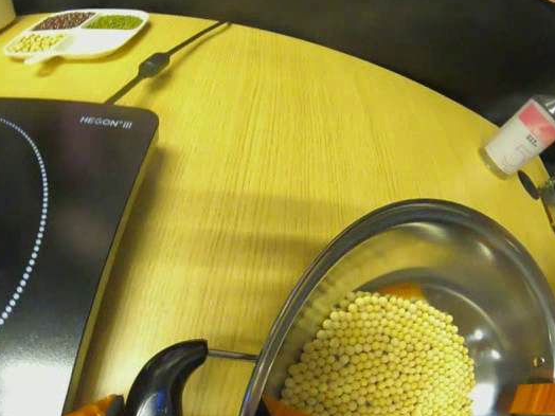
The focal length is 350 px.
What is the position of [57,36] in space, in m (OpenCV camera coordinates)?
(-0.228, -0.245, 0.286)

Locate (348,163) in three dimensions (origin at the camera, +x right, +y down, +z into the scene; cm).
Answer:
(6.2, -4.4, 28.6)

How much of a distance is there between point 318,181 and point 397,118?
17.5 cm

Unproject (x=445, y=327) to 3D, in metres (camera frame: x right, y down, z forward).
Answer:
(0.122, 0.084, 0.201)

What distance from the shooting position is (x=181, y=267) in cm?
19.2

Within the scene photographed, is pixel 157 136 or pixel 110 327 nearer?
pixel 110 327

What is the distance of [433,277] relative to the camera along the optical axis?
0.205 meters

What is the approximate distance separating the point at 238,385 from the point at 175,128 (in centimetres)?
21.3

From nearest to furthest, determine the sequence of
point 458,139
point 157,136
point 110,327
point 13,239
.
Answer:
point 13,239
point 110,327
point 157,136
point 458,139

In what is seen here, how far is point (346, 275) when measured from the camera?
179mm

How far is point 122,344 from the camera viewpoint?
0.155 m

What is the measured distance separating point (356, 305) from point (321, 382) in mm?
54

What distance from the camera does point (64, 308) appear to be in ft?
0.404

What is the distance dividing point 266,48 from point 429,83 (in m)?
0.265

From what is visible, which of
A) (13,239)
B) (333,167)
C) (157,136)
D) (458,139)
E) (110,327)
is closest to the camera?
(13,239)

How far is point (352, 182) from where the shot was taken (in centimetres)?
27.5

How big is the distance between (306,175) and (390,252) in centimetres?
10.5

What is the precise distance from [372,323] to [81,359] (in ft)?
0.524

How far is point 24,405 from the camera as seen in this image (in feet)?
0.298

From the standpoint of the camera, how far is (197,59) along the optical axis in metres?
0.319

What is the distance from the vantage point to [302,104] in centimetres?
31.6

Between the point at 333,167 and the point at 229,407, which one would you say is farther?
the point at 333,167

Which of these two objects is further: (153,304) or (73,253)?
(153,304)
